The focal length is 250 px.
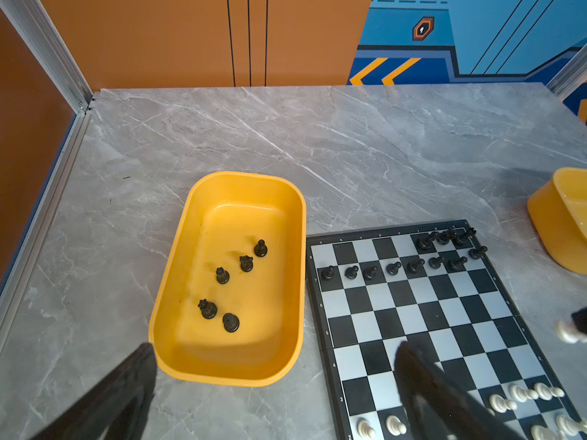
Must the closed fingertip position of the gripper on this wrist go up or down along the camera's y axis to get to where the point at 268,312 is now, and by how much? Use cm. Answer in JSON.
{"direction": "down", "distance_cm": 6.6}

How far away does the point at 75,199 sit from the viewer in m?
0.377

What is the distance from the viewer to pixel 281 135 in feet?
1.631

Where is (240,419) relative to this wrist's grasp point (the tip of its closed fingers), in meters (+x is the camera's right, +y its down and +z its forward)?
(-0.053, 0.160, 0.183)

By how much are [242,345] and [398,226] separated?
299 mm

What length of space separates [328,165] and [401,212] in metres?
0.152

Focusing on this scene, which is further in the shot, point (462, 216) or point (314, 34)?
point (314, 34)

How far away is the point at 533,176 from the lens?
522 mm

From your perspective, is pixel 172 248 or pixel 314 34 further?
pixel 314 34

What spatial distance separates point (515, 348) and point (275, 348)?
30.8 centimetres

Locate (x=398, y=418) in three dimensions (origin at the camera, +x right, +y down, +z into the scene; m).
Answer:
(0.112, 0.201, 0.279)

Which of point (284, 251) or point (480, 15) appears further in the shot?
point (480, 15)

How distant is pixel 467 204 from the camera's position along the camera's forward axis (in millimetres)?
468

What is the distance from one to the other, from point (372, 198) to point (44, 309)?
50.7cm

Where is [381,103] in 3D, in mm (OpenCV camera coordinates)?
(202, -255, 587)

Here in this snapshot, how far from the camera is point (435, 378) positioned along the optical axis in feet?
0.254

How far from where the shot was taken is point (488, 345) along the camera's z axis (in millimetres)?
336

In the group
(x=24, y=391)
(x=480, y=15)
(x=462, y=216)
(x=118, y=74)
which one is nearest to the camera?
(x=24, y=391)

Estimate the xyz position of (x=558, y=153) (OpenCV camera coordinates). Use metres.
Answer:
(0.563, -0.134, 0.566)

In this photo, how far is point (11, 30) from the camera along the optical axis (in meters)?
0.372

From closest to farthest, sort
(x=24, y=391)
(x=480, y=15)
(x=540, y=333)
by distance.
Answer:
(x=24, y=391) → (x=540, y=333) → (x=480, y=15)

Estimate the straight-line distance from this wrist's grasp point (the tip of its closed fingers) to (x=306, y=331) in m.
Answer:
0.253

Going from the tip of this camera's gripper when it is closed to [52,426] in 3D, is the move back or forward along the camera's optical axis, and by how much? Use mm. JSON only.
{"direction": "back", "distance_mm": 37}

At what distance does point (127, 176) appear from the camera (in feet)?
1.343

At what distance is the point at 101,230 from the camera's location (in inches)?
14.13

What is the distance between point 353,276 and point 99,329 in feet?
1.100
